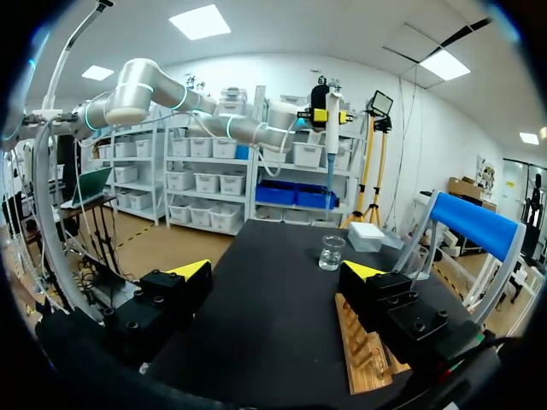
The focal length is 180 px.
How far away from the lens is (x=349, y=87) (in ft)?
6.60

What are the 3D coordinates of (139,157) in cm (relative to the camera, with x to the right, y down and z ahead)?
(-192.8, -59.8, 193.8)

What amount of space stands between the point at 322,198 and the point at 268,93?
1.58m

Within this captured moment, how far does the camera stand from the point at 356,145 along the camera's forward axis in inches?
80.89

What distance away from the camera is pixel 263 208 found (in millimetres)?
2238

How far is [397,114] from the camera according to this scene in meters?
2.01

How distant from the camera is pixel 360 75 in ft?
6.37

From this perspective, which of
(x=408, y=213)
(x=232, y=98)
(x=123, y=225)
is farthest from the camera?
(x=408, y=213)

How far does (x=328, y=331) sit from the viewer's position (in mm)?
257

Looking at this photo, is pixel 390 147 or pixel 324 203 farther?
pixel 390 147

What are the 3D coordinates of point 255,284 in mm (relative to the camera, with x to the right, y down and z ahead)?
(-50, 195, 386)

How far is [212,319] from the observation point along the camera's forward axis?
264mm

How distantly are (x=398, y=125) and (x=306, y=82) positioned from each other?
1478mm

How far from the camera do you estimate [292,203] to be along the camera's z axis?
74.91 inches

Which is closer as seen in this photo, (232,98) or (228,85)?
(232,98)

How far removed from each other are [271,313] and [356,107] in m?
2.57

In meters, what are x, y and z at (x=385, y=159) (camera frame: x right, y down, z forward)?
(1.537, -0.580, 2.179)

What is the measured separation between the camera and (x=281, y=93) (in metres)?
2.13

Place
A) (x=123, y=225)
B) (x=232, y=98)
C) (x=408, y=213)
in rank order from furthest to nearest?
(x=408, y=213) > (x=123, y=225) > (x=232, y=98)

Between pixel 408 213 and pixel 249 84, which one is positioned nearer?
pixel 249 84

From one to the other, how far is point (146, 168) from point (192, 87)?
62.03 inches

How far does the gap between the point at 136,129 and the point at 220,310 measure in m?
2.83

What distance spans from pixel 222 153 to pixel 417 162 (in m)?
2.79
